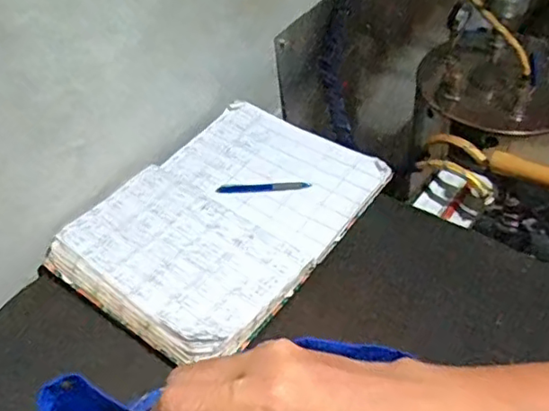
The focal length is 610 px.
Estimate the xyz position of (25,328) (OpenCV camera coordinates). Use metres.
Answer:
(-0.347, 0.172, 0.842)

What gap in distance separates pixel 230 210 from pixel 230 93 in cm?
25.6

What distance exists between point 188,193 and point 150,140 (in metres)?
0.111

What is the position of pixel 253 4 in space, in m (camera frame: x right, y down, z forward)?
(-0.035, -0.343, 1.031)

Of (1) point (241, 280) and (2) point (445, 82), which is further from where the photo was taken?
(2) point (445, 82)

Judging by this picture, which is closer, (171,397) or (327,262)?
(171,397)

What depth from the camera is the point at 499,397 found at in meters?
0.308

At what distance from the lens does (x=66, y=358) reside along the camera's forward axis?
85.8 cm

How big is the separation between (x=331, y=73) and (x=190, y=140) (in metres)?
0.392

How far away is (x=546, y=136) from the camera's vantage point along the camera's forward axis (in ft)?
4.090

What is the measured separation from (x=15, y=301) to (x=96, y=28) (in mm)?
390

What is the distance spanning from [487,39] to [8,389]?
1.214m

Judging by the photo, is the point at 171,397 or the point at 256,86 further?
the point at 256,86

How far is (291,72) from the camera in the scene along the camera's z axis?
117.9 centimetres

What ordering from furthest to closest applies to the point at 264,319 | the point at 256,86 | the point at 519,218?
the point at 256,86
the point at 519,218
the point at 264,319

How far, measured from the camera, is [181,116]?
0.968m

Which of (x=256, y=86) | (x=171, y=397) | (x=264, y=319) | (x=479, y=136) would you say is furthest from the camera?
(x=479, y=136)

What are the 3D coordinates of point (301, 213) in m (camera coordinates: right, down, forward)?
(0.039, 0.011, 0.871)

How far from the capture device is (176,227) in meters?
0.851

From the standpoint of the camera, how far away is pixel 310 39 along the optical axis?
1.179 meters

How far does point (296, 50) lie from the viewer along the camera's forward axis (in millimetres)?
1162

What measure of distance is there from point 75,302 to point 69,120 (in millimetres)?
260

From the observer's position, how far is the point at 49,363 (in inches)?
33.36
